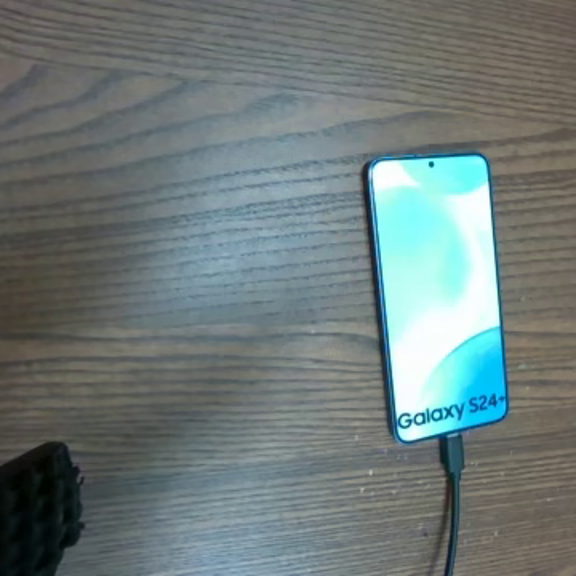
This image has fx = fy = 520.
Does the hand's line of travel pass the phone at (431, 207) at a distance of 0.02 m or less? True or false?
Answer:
False.
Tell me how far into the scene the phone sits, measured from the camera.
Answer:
0.283 m.
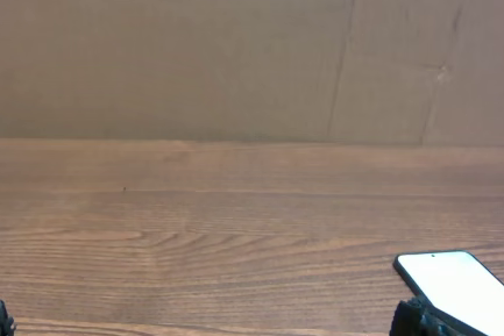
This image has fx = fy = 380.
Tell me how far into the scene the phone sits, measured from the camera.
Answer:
0.328 m.
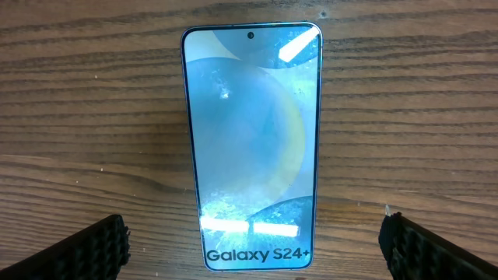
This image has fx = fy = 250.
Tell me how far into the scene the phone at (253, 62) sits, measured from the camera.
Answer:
0.136 m.
